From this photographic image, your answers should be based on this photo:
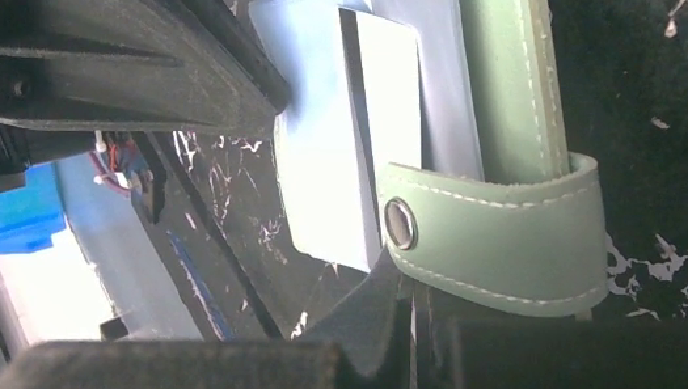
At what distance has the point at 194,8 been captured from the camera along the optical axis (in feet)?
0.59

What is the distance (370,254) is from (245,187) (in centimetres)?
11.1

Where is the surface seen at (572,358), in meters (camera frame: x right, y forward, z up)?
(0.013, 0.032, -0.010)

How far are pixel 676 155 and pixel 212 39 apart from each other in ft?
0.44

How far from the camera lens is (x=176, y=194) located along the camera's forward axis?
1.344ft

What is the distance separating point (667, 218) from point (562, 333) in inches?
3.50

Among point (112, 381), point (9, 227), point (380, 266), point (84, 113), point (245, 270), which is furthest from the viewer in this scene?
point (9, 227)

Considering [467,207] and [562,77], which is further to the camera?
[562,77]

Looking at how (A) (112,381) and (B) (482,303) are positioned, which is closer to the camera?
(A) (112,381)

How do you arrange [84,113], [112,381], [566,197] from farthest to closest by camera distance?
[84,113], [566,197], [112,381]

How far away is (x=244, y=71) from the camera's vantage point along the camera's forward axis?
18.2cm

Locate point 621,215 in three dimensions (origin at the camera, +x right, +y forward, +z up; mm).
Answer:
(59, 114, -5)

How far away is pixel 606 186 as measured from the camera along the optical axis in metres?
0.12

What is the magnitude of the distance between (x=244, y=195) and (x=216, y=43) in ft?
0.41

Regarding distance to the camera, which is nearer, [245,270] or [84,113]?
[84,113]

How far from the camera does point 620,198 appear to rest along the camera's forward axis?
0.11 metres

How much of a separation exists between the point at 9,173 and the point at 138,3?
1.000 feet

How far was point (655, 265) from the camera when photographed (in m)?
0.11

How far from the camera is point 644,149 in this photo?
0.10 m

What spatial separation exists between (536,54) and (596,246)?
0.03m

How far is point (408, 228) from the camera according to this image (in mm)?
104

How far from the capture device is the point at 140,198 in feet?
1.57

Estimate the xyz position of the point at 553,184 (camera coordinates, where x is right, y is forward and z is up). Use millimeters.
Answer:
(32, 84, 2)
